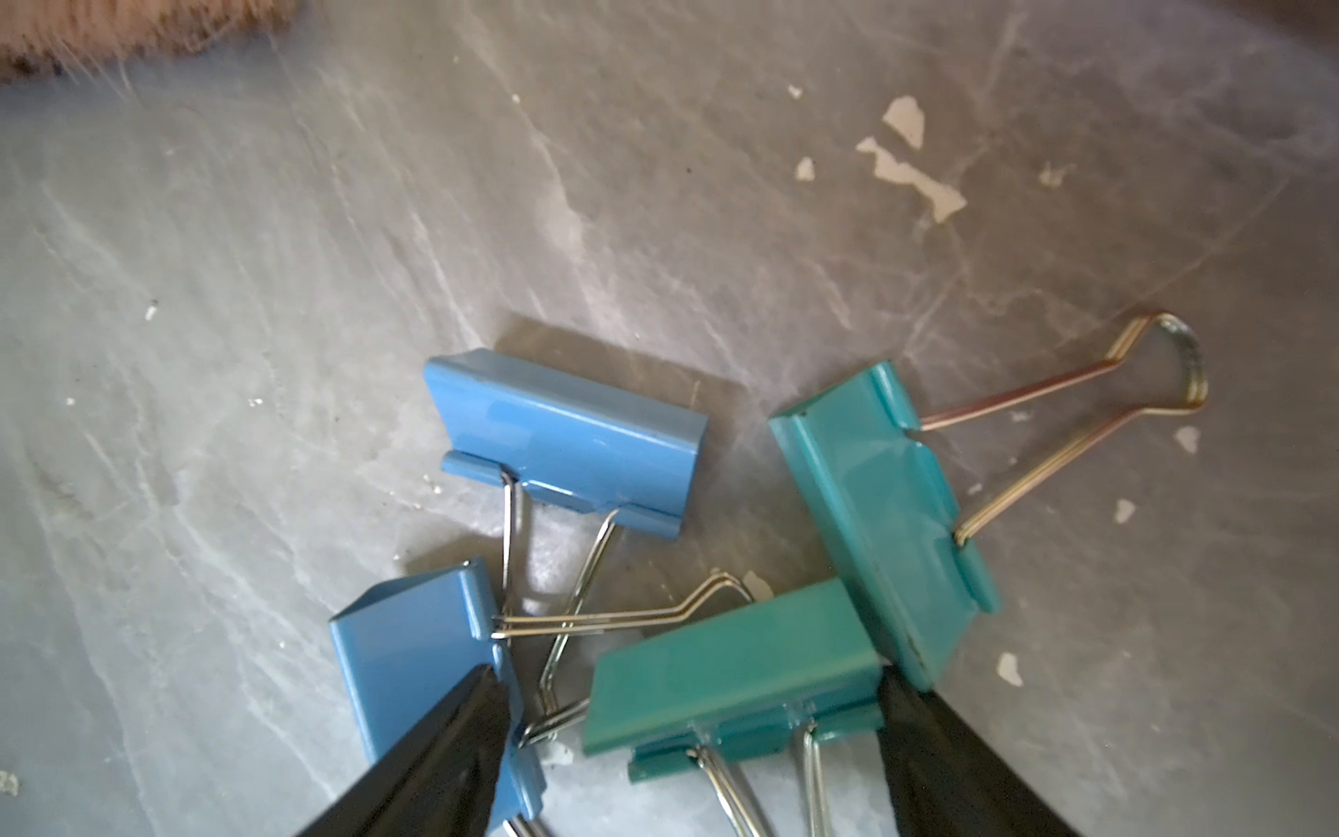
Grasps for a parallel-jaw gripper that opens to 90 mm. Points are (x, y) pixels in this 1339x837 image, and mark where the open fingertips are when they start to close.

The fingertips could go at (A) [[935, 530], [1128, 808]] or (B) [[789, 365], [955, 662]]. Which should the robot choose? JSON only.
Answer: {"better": "B", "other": "finger_hits_object"}

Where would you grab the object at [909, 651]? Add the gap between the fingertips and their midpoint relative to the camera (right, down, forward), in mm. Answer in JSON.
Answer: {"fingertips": [[734, 780], [810, 337]], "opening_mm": 88, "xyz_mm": [18, 28, 97]}

